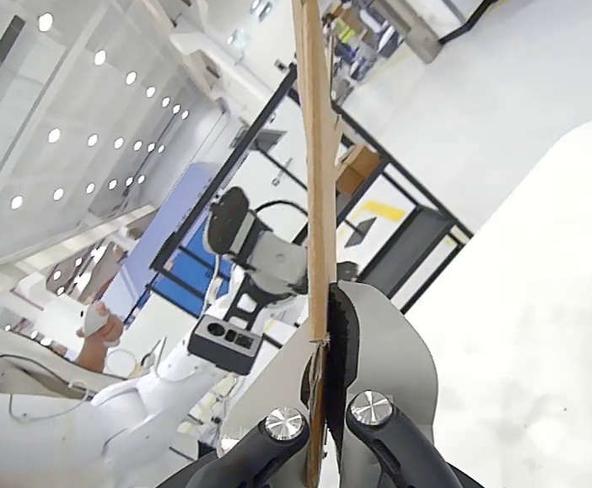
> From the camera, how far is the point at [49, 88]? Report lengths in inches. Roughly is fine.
That's 194 in.
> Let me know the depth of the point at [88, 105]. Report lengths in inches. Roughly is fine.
215 in from the camera.
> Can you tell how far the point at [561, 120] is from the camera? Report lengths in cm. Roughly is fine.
Roughly 188 cm.
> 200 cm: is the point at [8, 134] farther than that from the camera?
Yes.
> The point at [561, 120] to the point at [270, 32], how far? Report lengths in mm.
About 4706 mm.
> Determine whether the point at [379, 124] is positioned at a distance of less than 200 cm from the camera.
No.
